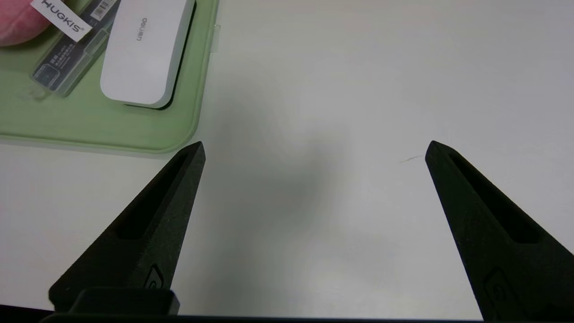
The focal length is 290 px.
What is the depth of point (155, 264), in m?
0.075
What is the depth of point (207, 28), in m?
0.288
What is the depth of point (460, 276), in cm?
24.5
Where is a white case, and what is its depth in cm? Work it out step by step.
Pixel: (144, 53)
Edge pixels: (109, 39), (182, 57)
Apparent size = sqrt((182 - 109)^2 + (57 - 39)^2) = 75 px
Physical size ≈ 6.4 cm
Distance from the camera = focal length * physical size / apparent size = 290 * 6.4 / 75 = 24.7 cm
